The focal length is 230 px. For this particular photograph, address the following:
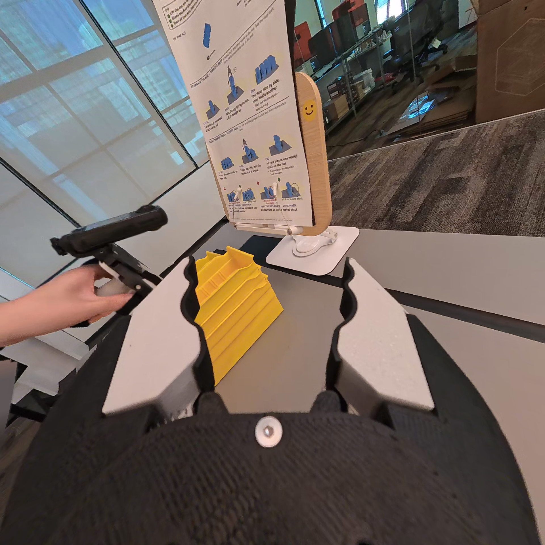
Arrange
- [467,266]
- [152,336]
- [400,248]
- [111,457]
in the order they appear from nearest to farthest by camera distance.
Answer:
[111,457], [152,336], [467,266], [400,248]

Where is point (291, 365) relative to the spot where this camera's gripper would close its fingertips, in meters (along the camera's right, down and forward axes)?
(0.034, 0.171, 0.234)

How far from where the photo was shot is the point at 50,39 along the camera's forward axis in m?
2.101

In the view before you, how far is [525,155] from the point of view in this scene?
1447mm

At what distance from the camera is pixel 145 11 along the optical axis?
2.501m

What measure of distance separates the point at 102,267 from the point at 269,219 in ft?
0.967

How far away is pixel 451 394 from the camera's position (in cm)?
6.1

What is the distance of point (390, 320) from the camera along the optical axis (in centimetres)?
8.4

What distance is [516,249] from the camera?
34.5 centimetres

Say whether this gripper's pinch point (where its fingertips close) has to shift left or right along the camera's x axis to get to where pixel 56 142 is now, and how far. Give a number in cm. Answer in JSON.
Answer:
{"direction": "left", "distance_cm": 210.9}

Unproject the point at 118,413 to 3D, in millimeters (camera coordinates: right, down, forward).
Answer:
(-39, 36, 58)

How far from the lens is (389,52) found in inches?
153.79

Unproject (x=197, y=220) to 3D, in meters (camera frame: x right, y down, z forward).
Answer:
(-1.032, -0.721, 3.167)

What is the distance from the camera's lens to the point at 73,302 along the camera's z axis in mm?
280

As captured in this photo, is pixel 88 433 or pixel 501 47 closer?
pixel 88 433

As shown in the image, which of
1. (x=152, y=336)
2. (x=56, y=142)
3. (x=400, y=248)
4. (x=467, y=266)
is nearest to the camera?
(x=152, y=336)

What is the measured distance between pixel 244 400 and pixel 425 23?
567.1cm

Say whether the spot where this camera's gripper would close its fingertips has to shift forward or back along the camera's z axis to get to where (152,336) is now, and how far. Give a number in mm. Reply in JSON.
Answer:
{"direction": "back", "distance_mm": 75}

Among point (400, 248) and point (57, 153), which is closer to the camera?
point (400, 248)

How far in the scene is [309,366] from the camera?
37.0 centimetres

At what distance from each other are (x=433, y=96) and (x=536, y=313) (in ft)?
10.683

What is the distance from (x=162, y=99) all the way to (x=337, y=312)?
3470mm

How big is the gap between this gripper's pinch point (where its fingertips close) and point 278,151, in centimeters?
29.6

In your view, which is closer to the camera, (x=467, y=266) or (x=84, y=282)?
(x=84, y=282)

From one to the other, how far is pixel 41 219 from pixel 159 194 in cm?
115.5

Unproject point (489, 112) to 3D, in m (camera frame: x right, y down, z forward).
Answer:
(1.751, -1.289, 1.842)

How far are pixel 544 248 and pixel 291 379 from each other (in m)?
0.415
